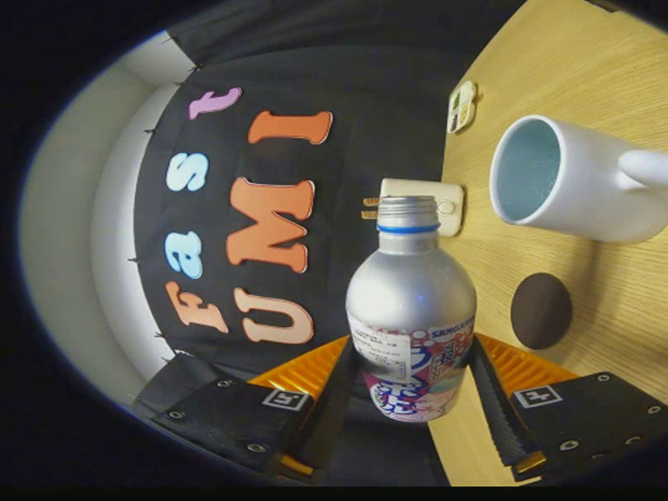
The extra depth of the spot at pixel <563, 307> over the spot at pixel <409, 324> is 6.8 centimetres.
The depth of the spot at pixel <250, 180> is 84.1 centimetres.
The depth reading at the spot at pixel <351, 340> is 13.9 centimetres.
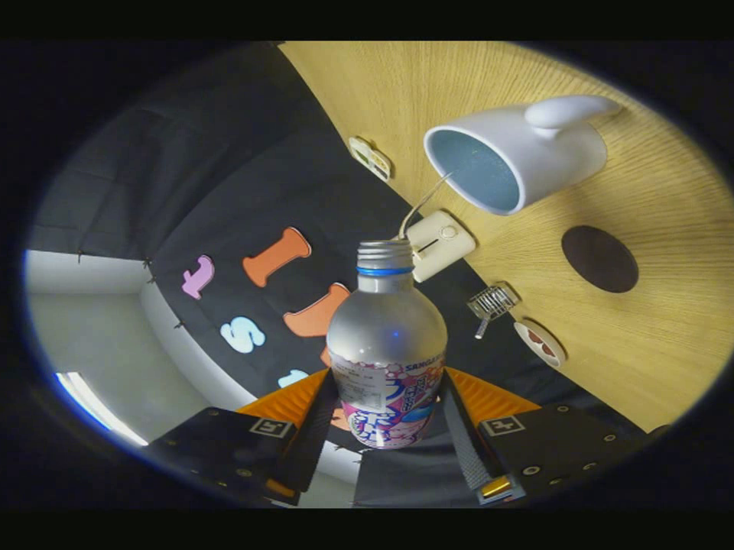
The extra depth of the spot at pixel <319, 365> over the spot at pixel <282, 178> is 13.1 centimetres.
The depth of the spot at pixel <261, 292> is 87.6 centimetres.
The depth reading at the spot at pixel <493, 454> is 5.1 centimetres.
